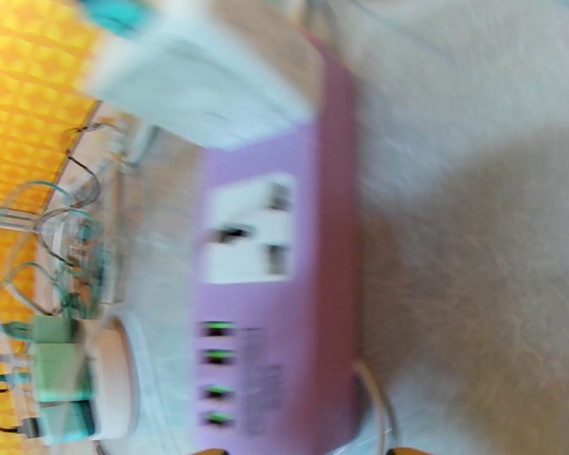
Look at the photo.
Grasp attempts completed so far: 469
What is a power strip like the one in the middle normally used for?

It is used to supply electricity to several devices from one wall outlet.

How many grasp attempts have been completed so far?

469 grasp attempts

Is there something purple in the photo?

Yes, there is.

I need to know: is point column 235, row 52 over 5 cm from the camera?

Yep

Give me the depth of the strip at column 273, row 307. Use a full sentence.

The strip at column 273, row 307 sits 10.7 cm from the camera.

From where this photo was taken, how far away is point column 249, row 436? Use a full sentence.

Point column 249, row 436 sits 10.3 cm from the camera.

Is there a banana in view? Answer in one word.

No

